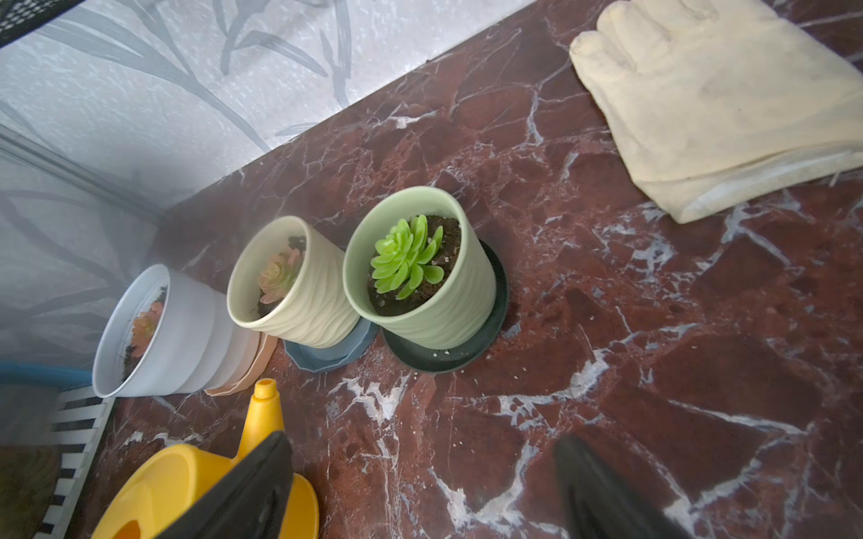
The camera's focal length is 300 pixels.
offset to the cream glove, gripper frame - right 242 millimetres, up 92 millimetres, forward 210 millimetres
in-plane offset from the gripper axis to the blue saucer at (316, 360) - left 118 millimetres, down 145 millimetres
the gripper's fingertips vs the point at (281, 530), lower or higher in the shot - higher
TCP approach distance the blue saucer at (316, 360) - 196 millimetres
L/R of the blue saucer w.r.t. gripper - left
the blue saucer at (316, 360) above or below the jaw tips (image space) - above
